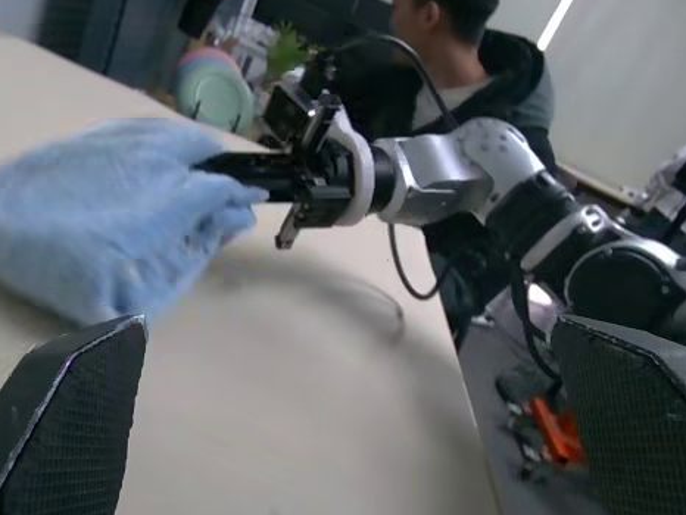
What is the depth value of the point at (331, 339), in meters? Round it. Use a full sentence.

From the lens, the point at (331, 339) is about 0.38 meters away.

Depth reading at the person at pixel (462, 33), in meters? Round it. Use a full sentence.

From the lens, the person at pixel (462, 33) is about 1.00 meters away.

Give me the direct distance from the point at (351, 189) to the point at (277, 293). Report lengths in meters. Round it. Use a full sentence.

A string stretched from the point at (351, 189) to the point at (277, 293) would measure 0.09 meters.

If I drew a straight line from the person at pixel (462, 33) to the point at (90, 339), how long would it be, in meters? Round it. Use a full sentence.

Measured point to point, the person at pixel (462, 33) and the point at (90, 339) are 1.02 meters apart.

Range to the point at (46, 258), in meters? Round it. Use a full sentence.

The point at (46, 258) lies at roughly 0.26 meters from the camera.

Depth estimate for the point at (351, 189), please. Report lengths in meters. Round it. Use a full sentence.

The distance from the camera to the point at (351, 189) comes out to 0.39 meters.

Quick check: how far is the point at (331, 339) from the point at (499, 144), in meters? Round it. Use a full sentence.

A straight line from the point at (331, 339) to the point at (499, 144) would be 0.19 meters long.

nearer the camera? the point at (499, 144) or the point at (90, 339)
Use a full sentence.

Of the point at (499, 144) and the point at (90, 339), the camera is closer to the point at (90, 339).

